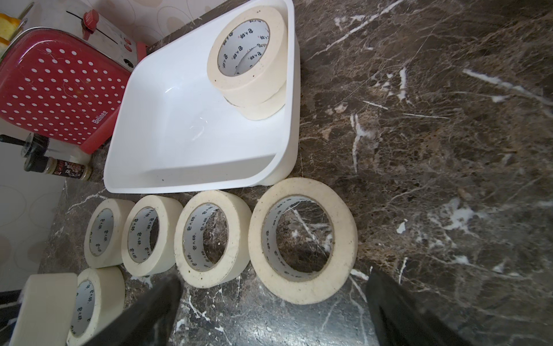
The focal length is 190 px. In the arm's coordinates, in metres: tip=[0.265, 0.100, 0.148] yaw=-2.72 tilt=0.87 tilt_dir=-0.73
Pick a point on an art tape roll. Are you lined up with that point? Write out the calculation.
Art tape roll: pixel (300, 287)
Where the gripper would land, going straight down: (323, 262)
Error right in the picture ≈ -0.023 m
Error up in the picture ≈ -0.022 m
Picture right, in the arm's axes = (cos(yaw), sin(yaw)) = (cos(-2.72), sin(-2.72)) = (-0.912, -0.409)
Picture up, in the arm's axes = (-sin(yaw), cos(yaw)) = (0.409, -0.912)
Move = error right × picture right + error up × picture up = -0.023 × (-0.912, -0.409) + (-0.022) × (0.409, -0.912) = (0.012, 0.029) m
Goal = tip + move = (0.265, 0.100) + (0.012, 0.029) = (0.277, 0.129) m
Length of the move = √(0.012² + 0.029²) = 0.031 m
Lined up (within 0.02 m)? 0.031 ≥ 0.02, so no
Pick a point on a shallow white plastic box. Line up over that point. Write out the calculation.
Shallow white plastic box: pixel (185, 144)
Where the gripper would land, going straight down: (323, 262)
Error right in the picture ≈ -0.256 m
Error up in the picture ≈ 0.175 m
Picture right, in the arm's axes = (cos(yaw), sin(yaw)) = (cos(-2.72), sin(-2.72)) = (-0.912, -0.409)
Picture up, in the arm's axes = (-sin(yaw), cos(yaw)) = (0.409, -0.912)
Move = error right × picture right + error up × picture up = -0.256 × (-0.912, -0.409) + 0.175 × (0.409, -0.912) = (0.305, -0.055) m
Goal = tip + move = (0.265, 0.100) + (0.305, -0.055) = (0.570, 0.045) m
Length of the move = √(0.305² + (-0.055)²) = 0.310 m
Lined up before moving (within 0.02 m)? 0.310 ≥ 0.02, so no
